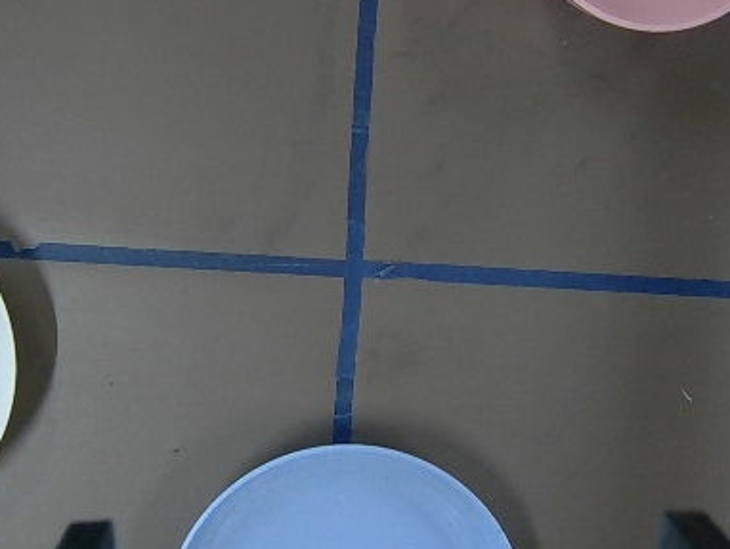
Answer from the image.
Looking through the camera, the spot at pixel x=541, y=439 is about 52.3 cm away.
The vector from the spot at pixel x=46, y=100 to the spot at pixel x=717, y=0 has a length of 35.9 cm.
A straight line from the spot at pixel x=65, y=414 to the spot at pixel x=268, y=211 would be 16.2 cm long.
The range from the camera to the spot at pixel x=717, y=0 is 45.6 cm.
A string stretched from the spot at pixel x=123, y=92 to the spot at pixel x=570, y=117 would measure 24.9 cm.
Seen from the camera, the spot at pixel x=570, y=117 lies at a depth of 50.0 cm.
